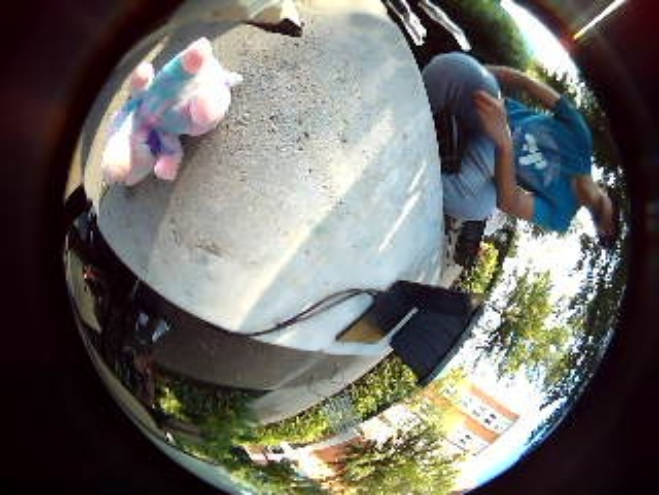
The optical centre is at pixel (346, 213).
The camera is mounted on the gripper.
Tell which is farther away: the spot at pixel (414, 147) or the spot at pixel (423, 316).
The farther one is the spot at pixel (423, 316).
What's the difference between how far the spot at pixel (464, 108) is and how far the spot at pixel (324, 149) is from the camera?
Depth difference is 17.4 cm.
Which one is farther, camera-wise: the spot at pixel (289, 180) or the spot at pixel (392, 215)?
The spot at pixel (392, 215), I'd say.
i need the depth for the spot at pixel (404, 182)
I'd estimate 28.7 cm.
